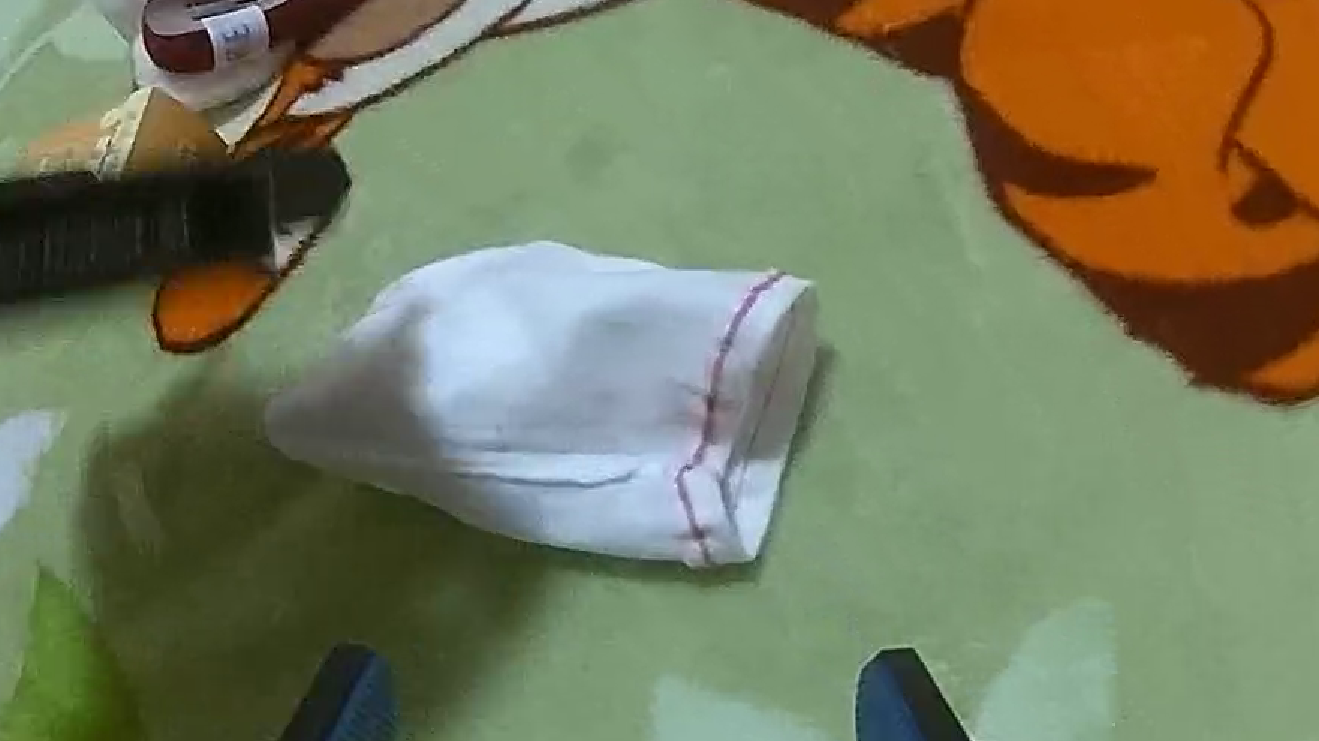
(1) What depth does the camera see the white cloth pouch at (x=578, y=400) at? Roughly is fine.
Solution: around 21 centimeters
(2) the white cloth pouch at (x=578, y=400), width
Roughly is fine.
Solution: around 7 centimeters
(3) How far into the scene is the orange box at (x=116, y=136), counting from the camera? Roughly is fine.
Solution: around 28 centimeters
(4) How distant is the orange box at (x=116, y=136) from the white cloth pouch at (x=578, y=400)? Roughly is fine.
Solution: around 21 centimeters
